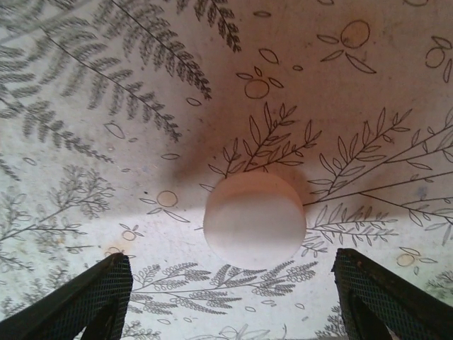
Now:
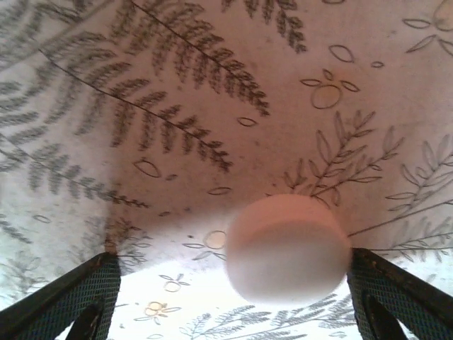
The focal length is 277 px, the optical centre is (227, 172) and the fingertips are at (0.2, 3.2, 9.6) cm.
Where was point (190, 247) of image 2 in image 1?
[145, 202]
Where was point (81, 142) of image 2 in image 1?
[65, 102]
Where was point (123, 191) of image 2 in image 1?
[95, 146]
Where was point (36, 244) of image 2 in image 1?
[23, 182]
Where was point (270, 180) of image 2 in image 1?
[211, 153]
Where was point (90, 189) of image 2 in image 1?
[69, 141]
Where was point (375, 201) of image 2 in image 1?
[298, 183]
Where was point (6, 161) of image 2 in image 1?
[7, 109]
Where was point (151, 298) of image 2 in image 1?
[111, 243]
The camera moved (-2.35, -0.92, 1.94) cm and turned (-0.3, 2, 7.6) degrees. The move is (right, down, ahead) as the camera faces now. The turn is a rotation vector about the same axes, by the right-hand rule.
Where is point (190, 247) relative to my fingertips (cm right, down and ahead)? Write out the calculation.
In image 1: (145, 202)
Lens distortion: small
Corrected for the turn = (145, 202) rotated by (0.3, -2, -7.6) degrees = (139, 212)
Shift in x = 139 - 190 = -51 px
Pixels from centre = 139 - 227 = -88 px
Depth = (focal length * move right - pixels from centre * move ahead) / shift = (277 * (-2.35) - (-88) * 1.94) / (-51) = (-650.95 - (-170.72)) / (-51) = -480.23 / (-51) = 9.4 cm
Right of the camera = (x - centre x) * depth / focal length = (190 - 227) * 9.4 / 277 = -1.3 cm
Down from the camera = (y - centre y) * depth / focal length = (247 - 172) * 9.4 / 277 = 2.5 cm
Offset = (right, down, depth) - fingertips = (-1.3, 2.5, 9.4) - (0.2, 3.2, 9.6) = (-1.5, -0.7, -0.2) cm
Between the fingers? yes
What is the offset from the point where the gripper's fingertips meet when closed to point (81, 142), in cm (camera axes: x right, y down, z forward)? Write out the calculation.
In image 1: (65, 102)
Lens distortion: small
Corrected for the turn = (65, 102) rotated by (0.3, -2, -7.6) degrees = (43, 122)
Shift in x = 43 - 81 = -38 px
Pixels from centre = 43 - 227 = -184 px
Depth = (focal length * move right - pixels from centre * move ahead) / shift = (277 * (-2.35) - (-184) * 1.94) / (-38) = (-650.95 - (-356.96)) / (-38) = -293.99 / (-38) = 7.7 cm
Right of the camera = (x - centre x) * depth / focal length = (81 - 227) * 7.7 / 277 = -4.1 cm
Down from the camera = (y - centre y) * depth / focal length = (142 - 172) * 7.7 / 277 = -0.8 cm
Offset = (right, down, depth) - fingertips = (-4.1, -0.8, 7.7) - (0.2, 3.2, 9.6) = (-4.3, -4.0, -1.9) cm
Between the fingers? no
